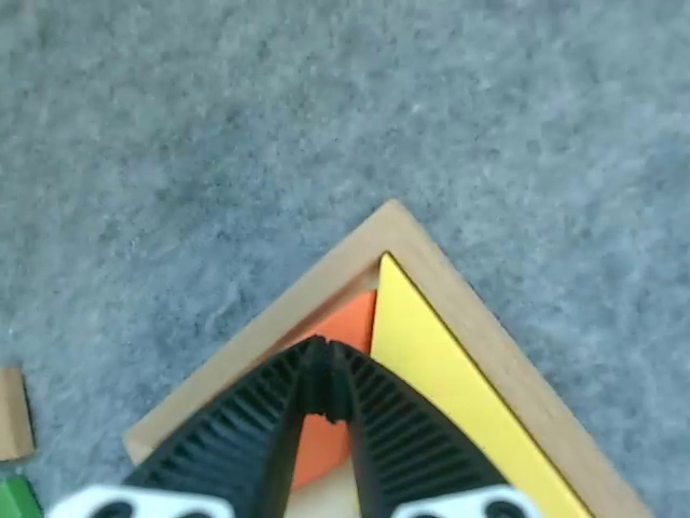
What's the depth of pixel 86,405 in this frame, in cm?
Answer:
Approximately 18.0 centimetres.
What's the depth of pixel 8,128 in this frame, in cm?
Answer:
Approximately 20.1 centimetres.
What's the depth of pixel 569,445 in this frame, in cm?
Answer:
Approximately 11.2 centimetres.
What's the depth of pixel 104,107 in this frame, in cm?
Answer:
Approximately 18.0 centimetres.
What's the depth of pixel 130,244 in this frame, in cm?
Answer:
Approximately 17.4 centimetres.
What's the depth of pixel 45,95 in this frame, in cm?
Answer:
Approximately 19.3 centimetres.
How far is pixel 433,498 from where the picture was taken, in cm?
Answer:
Approximately 7.8 centimetres.
